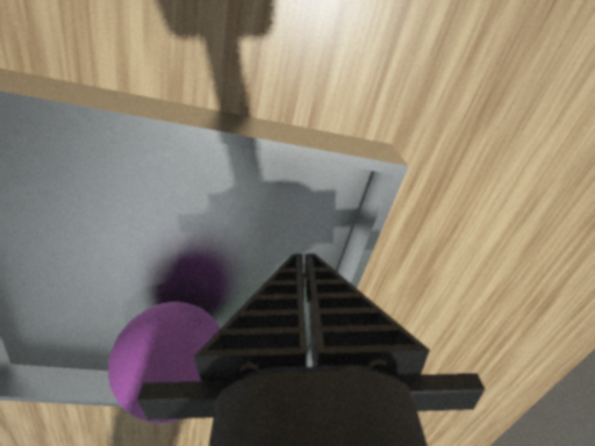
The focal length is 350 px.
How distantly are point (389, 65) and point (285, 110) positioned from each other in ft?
0.170

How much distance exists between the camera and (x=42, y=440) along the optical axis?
0.325m

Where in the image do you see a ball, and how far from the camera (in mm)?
(157, 351), 181 mm

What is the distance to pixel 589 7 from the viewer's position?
150 millimetres

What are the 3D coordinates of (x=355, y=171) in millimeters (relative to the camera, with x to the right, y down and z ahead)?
(30, -27, 184)

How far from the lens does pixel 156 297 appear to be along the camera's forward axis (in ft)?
0.745

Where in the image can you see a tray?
(158, 220)

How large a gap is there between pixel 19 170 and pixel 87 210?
0.035 meters

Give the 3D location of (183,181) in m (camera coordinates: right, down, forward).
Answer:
(-0.060, -0.021, 0.182)

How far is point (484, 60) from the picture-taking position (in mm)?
160

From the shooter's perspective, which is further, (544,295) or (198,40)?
(544,295)

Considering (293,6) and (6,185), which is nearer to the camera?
(293,6)

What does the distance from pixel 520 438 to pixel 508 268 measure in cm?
46.7

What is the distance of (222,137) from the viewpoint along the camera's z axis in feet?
0.478

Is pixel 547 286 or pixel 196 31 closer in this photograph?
pixel 196 31

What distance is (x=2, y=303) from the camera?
22.3 cm

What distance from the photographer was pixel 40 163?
172 millimetres

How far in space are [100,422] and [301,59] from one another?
0.345 metres

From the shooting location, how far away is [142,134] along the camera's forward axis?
0.167 m
